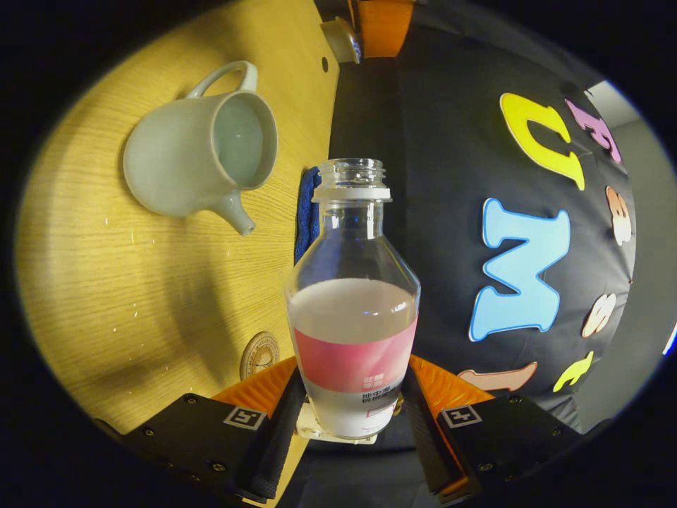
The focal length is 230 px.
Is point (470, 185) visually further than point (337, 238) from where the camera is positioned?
Yes

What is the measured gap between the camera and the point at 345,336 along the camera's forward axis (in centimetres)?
6.6

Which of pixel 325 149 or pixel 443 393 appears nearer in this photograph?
pixel 443 393

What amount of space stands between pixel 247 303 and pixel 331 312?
18.2 cm

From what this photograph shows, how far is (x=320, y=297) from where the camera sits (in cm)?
7.1

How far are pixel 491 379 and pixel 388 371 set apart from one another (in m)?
0.675

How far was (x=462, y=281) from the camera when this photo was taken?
424mm

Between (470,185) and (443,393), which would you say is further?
(470,185)

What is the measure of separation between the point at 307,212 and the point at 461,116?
17.51 inches

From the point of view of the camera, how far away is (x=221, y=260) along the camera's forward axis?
7.13 inches

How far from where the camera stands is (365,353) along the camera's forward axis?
0.068 meters

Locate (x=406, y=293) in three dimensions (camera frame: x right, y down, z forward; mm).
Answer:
(23, 15, 73)

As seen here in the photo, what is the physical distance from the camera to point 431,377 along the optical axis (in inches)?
3.63

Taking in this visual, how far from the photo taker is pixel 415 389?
0.084 m

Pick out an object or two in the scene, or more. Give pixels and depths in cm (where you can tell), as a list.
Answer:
- water bottle (353,296)
- round coaster (259,355): 22.2 cm
- pale teapot (194,158)

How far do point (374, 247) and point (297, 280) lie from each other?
0.031 meters

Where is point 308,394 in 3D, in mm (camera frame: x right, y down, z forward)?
(-17, 83, 96)

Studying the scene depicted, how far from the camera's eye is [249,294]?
0.225m
